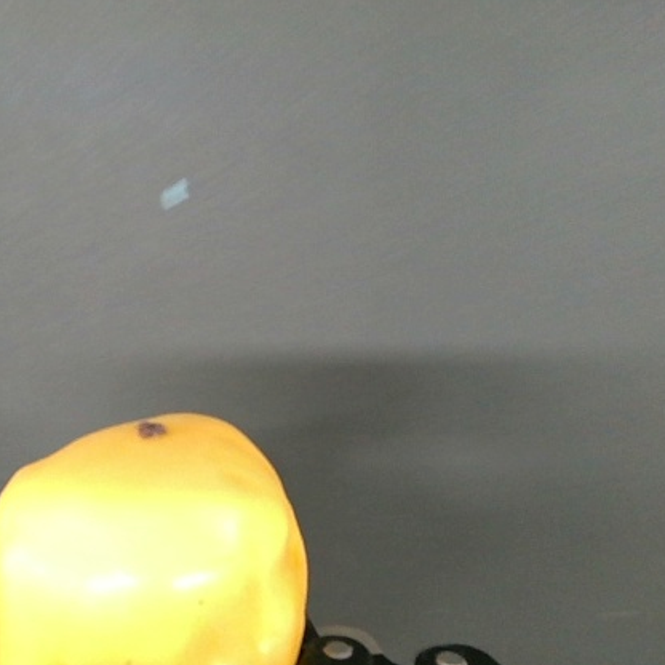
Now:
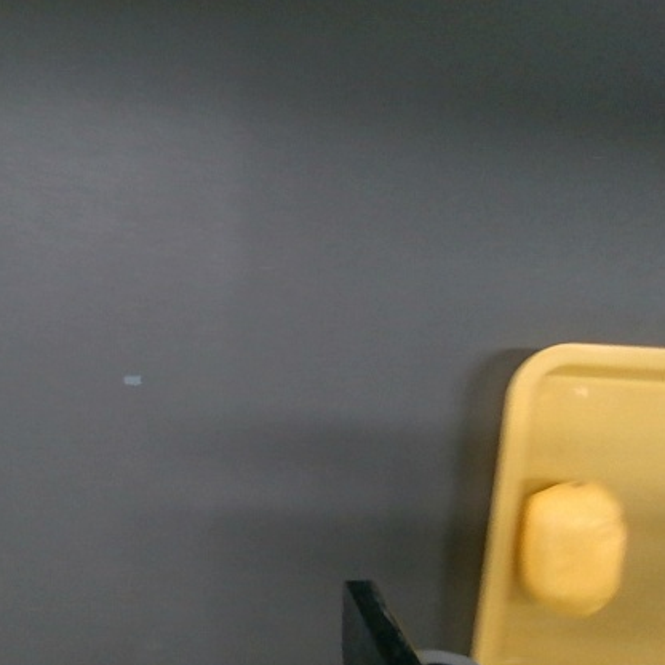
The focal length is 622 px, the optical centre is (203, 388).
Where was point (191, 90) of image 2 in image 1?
out of view
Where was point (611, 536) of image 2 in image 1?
out of view
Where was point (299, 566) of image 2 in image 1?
[524, 522]
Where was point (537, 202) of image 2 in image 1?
out of view
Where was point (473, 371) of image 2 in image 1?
out of view
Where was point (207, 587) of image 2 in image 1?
[348, 572]
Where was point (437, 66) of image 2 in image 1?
out of view
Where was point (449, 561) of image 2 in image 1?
out of view
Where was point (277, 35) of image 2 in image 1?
out of view
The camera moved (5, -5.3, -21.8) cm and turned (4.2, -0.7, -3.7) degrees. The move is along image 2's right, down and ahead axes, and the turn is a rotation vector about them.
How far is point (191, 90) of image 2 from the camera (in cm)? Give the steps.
Same point in image 1: out of view, so can't triangulate
Depth by eye ≈ 40.8 cm
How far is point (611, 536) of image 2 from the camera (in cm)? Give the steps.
Same point in image 1: out of view, so can't triangulate
Depth by eye ≈ 38.5 cm
